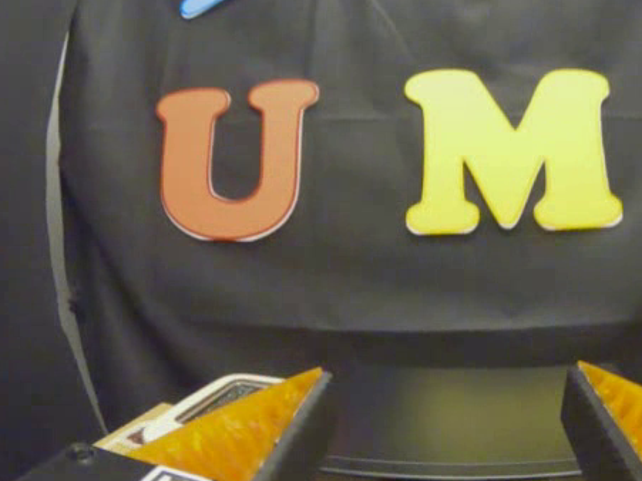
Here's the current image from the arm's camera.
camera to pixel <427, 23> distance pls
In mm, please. 720 millimeters or so.
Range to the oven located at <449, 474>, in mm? 293 millimeters from the camera.
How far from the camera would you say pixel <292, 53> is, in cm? 78.3 centimeters or so.
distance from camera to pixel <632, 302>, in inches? Roughly 23.6 inches from the viewpoint.
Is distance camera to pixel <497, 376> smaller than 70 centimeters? yes
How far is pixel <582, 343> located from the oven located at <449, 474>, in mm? The distance is about 457 millimeters.
